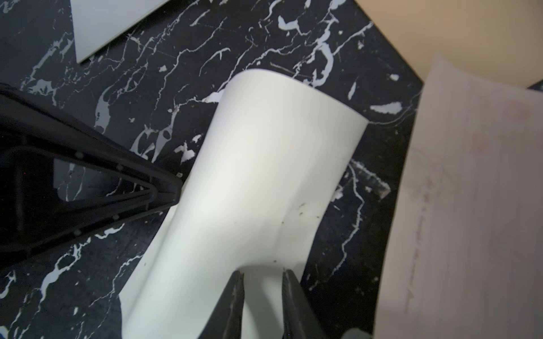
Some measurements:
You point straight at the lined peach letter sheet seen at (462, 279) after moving 87 mm right and 12 mm up.
